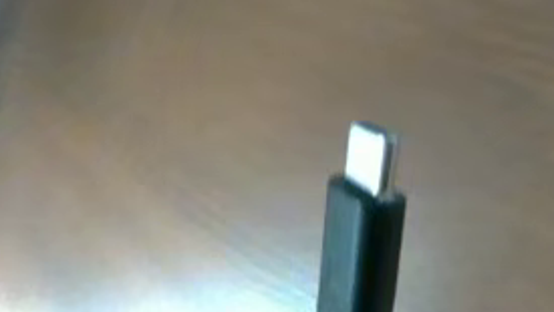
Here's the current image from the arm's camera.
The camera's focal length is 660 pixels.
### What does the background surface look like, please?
A blurry brown, wood-like surface

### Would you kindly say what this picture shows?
The picture shows a slightly blurry close-up of a black plug with a shiny metal tip against a brown background.

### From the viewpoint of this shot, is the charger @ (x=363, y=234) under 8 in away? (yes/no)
yes

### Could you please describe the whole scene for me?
A black connector with a silver metal tip, which looks like a USB-C plug, points upward in the lower right part of the view. Behind it is a blurry brown surface, with a bright glare along the bottom left.

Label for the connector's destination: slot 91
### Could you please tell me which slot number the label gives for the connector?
Slot 91

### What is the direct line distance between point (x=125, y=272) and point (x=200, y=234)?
4.0 in

